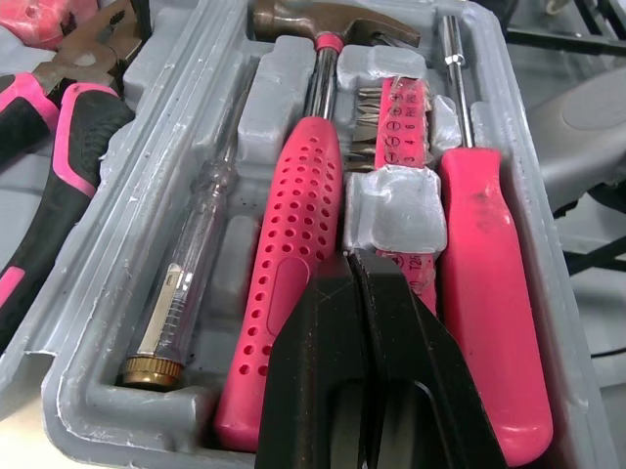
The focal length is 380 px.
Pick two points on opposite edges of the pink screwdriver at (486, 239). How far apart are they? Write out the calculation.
True size ≈ 2.0 cm
Opposite edges: (447, 247), (518, 234)
Apparent size = √((518 - 447)² + (247 - 234)²) = 72 px
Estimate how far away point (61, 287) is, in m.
0.088
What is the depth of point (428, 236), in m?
0.105
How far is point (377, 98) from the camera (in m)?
0.140
